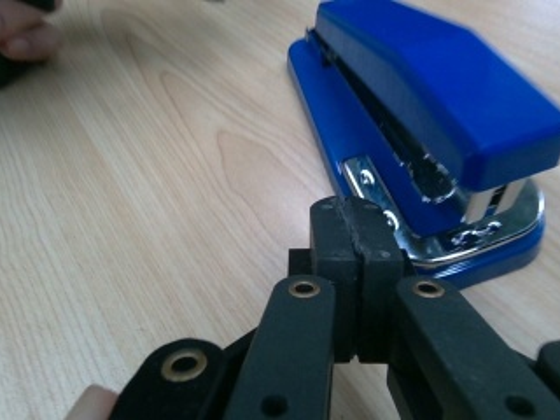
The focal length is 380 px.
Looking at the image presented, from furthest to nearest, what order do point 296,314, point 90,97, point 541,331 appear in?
point 90,97 → point 541,331 → point 296,314

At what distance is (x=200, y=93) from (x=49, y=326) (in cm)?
11.6

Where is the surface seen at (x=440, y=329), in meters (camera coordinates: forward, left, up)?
(0.058, -0.026, -0.019)

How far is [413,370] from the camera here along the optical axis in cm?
6.6

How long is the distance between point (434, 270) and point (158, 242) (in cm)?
9.5

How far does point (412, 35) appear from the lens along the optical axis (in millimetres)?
98

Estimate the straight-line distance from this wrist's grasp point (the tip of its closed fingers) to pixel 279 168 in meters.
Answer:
0.05

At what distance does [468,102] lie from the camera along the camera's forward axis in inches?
3.10

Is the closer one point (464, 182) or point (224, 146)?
point (464, 182)

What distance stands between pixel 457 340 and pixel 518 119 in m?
0.05

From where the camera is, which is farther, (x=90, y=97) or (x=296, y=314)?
(x=90, y=97)

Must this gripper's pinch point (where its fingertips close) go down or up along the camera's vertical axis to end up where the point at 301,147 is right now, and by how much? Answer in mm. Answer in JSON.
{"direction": "up", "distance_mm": 32}

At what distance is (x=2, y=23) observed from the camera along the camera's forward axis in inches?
7.02

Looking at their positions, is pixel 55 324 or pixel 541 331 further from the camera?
pixel 55 324

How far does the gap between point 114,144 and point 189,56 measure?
6.6 cm

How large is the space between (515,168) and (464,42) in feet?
0.13

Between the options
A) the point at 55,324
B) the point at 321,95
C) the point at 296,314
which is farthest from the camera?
the point at 321,95

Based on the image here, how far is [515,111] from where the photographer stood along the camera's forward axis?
7.4 cm

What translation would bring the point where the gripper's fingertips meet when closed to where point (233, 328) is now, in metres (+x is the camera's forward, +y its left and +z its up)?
(0.008, 0.033, -0.030)

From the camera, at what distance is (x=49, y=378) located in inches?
4.72

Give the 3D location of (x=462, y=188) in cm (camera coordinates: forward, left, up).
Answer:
(7.8, -3.9, 0.5)

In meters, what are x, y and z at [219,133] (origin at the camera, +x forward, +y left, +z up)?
(0.169, 0.026, 0.033)

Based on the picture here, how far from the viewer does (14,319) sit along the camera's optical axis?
13.3cm

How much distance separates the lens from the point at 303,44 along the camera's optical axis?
0.18 m

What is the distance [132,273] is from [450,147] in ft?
0.36

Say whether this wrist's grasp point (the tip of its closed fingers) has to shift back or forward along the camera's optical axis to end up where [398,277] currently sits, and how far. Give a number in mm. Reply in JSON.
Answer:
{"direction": "back", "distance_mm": 37}

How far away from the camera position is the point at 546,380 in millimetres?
52
